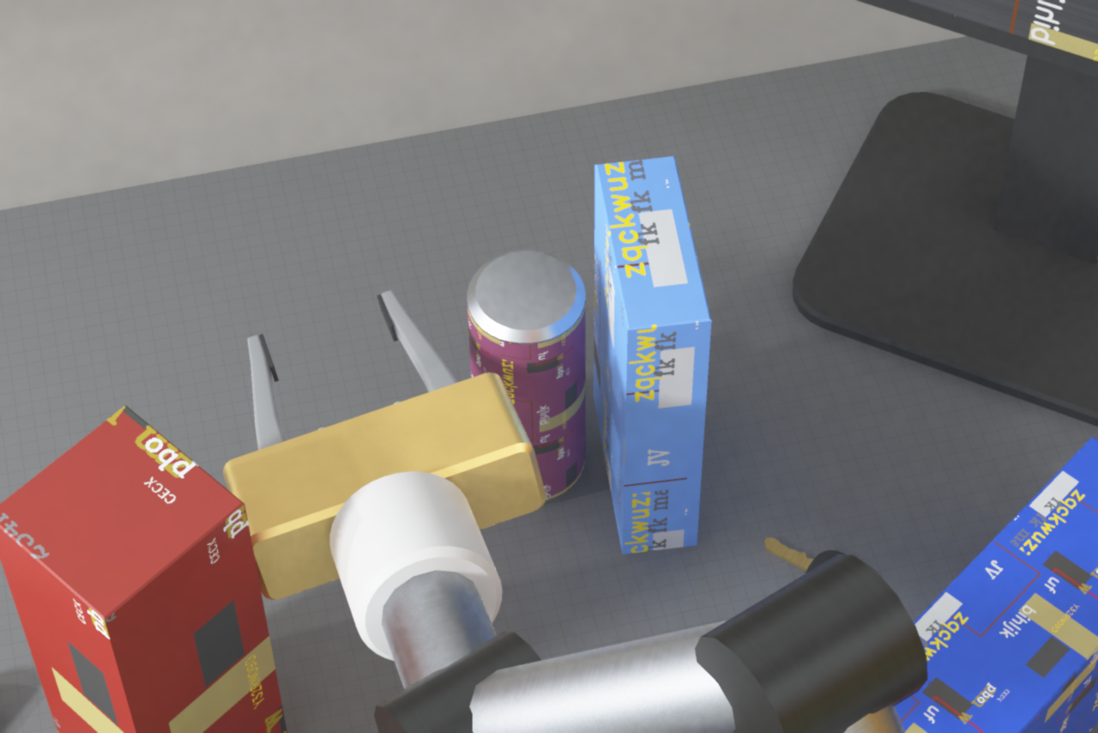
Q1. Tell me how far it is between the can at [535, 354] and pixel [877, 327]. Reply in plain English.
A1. roughly 226 mm

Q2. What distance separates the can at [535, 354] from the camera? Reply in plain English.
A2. I'd estimate 1146 mm.

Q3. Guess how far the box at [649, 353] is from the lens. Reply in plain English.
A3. Its depth is about 1102 mm.

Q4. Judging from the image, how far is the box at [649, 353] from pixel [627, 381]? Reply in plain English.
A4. Around 21 mm.

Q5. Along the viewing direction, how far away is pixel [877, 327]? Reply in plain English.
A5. The depth is 1294 mm.

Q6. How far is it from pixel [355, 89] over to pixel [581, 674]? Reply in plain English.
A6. Looks like 631 mm.

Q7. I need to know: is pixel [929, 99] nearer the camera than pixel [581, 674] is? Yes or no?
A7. no

